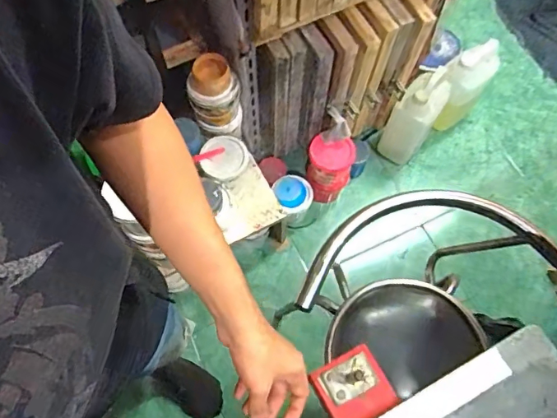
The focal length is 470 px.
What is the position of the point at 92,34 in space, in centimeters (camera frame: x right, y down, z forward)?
(-8.8, -8.3, 21.8)

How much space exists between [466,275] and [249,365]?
133.0 cm

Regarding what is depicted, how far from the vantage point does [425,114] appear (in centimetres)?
139.1

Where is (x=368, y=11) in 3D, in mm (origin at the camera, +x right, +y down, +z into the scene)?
(221, -487, 1158)

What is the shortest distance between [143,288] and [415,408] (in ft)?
1.113

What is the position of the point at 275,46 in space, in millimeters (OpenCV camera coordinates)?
(-8, -386, 1108)

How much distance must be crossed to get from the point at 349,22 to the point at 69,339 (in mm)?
1056

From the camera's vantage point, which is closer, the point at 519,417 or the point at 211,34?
the point at 519,417

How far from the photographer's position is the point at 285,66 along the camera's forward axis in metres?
1.135

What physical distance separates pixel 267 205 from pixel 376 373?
844 millimetres

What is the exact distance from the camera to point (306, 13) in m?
1.001

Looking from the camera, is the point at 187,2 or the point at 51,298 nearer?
the point at 51,298

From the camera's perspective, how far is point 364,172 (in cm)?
163.3

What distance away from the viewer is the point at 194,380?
4.404 ft

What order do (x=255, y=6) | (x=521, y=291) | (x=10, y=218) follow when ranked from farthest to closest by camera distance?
(x=521, y=291) > (x=255, y=6) > (x=10, y=218)

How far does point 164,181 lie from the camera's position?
418 mm

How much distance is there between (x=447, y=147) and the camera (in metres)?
1.693

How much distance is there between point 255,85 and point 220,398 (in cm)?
87.0

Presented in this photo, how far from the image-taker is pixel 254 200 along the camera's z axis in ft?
4.416

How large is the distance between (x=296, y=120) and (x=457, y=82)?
1.686 ft

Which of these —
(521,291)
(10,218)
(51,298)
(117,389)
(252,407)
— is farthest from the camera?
(521,291)

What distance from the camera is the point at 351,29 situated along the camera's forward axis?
115.3 centimetres

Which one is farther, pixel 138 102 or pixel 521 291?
pixel 521 291
